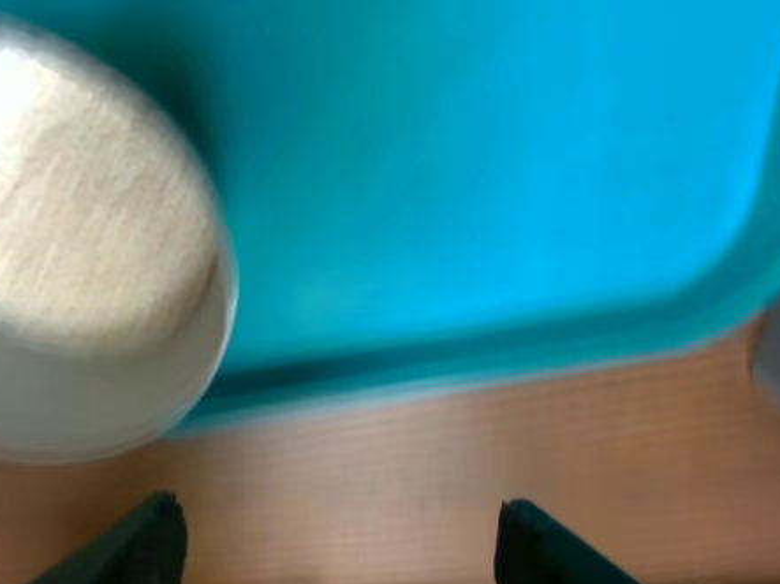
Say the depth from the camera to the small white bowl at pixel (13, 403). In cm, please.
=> 18.3 centimeters.
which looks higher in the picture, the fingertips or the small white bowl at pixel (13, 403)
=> The small white bowl at pixel (13, 403).
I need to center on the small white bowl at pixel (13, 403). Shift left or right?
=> Left.
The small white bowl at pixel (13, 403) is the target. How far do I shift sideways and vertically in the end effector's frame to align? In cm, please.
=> Left by 10.6 centimeters, then down by 3.3 centimeters.
